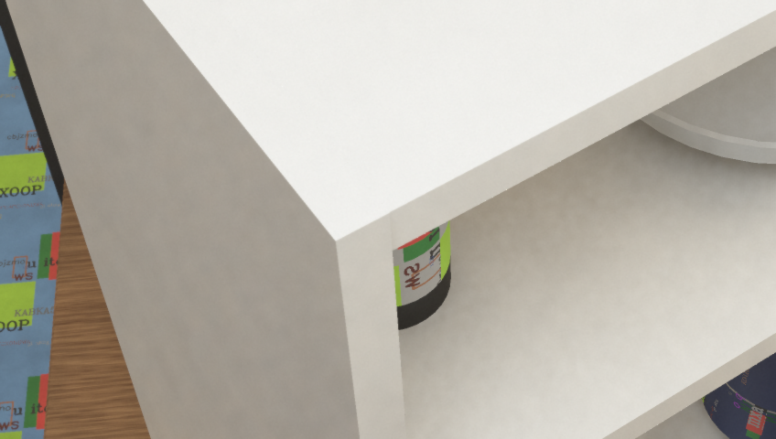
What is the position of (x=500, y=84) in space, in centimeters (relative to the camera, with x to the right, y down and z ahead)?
(2.8, -3.4, 38.1)

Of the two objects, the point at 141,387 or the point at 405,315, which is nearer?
the point at 405,315

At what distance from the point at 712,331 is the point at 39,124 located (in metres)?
0.64

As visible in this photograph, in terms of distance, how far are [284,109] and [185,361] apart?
0.894 ft

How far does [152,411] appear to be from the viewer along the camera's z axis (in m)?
0.81

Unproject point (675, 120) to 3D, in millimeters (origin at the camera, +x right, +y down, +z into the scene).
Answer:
(106, -37, 554)

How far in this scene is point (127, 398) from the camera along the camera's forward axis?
0.97 meters

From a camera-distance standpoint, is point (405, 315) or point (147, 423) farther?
point (147, 423)

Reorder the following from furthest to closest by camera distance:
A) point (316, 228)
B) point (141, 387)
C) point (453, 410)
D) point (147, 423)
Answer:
point (147, 423), point (141, 387), point (453, 410), point (316, 228)

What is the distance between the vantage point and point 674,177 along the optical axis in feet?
1.93

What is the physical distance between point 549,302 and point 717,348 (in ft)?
0.21

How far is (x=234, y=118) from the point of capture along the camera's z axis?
0.38 meters

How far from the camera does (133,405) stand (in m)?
0.97

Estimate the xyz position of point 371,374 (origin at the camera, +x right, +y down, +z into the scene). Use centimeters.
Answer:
(-0.4, 4.1, 40.1)

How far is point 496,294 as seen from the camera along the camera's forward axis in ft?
1.83

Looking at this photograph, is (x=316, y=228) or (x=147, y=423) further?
(x=147, y=423)

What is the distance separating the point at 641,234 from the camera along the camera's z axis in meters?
0.57

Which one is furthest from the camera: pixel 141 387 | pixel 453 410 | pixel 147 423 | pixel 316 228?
pixel 147 423

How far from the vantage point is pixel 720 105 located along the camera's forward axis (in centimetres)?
60.6

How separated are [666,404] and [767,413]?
166 mm

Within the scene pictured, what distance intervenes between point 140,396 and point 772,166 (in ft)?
1.27

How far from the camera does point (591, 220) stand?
1.894 ft

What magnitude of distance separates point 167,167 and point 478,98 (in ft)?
0.45
